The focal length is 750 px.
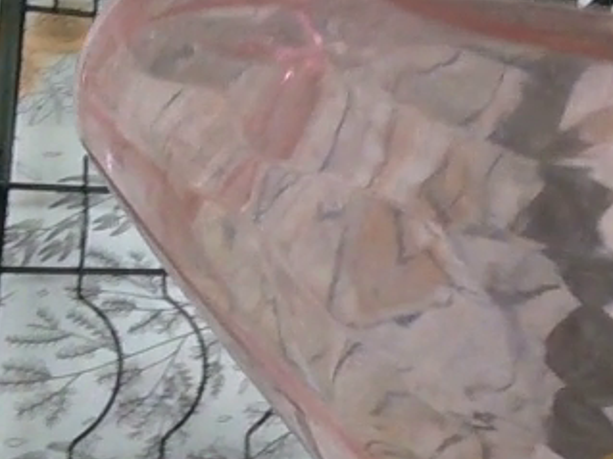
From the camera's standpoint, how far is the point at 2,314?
13.47 inches

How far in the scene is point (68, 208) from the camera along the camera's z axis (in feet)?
1.192

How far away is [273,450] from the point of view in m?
0.351

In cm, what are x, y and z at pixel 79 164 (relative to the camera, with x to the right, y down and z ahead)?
(-10.8, -3.1, 37.1)

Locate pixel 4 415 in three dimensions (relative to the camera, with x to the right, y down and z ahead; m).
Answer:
(-0.126, 0.078, 0.330)

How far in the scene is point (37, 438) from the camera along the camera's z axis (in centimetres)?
33.0

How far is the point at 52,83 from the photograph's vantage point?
381mm

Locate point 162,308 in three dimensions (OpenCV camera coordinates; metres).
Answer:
(-0.066, 0.037, 0.359)

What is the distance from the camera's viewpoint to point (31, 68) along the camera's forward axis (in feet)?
1.248

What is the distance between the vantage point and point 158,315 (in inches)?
14.07

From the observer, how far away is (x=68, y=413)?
0.335m

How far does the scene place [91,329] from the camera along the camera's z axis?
349mm
